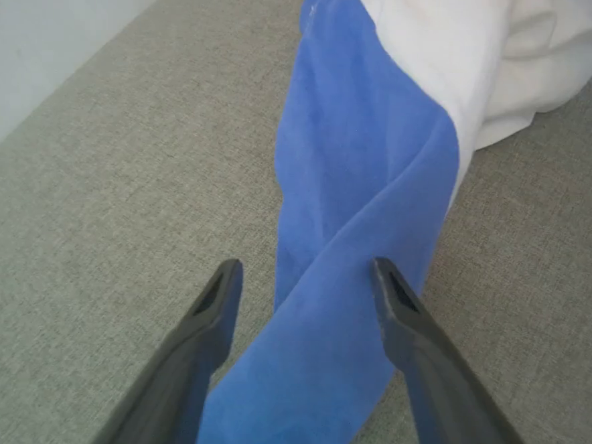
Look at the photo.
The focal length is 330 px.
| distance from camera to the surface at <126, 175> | 21.2 centimetres. |
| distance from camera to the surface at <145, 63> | 27.8 centimetres. |
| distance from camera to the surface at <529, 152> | 16.9 centimetres. |
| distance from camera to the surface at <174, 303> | 16.2 centimetres. |
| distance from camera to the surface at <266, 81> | 22.7 centimetres. |
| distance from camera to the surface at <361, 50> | 14.7 centimetres. |
